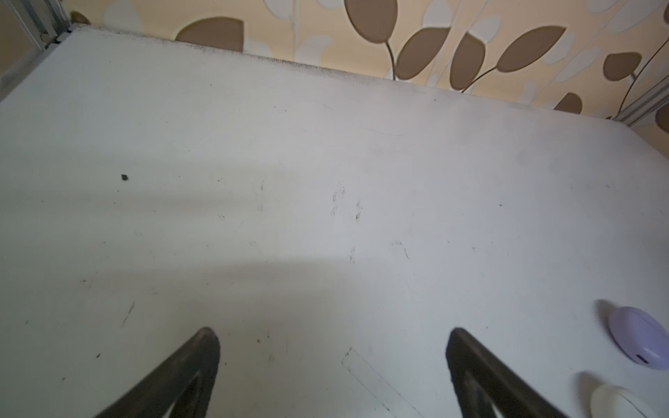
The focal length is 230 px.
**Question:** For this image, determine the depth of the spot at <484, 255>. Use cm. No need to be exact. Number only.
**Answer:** 24

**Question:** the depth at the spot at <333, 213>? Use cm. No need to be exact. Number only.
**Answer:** 23

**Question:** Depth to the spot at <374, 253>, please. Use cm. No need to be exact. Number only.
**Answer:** 21

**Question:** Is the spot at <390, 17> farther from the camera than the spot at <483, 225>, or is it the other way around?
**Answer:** spot at <390, 17>

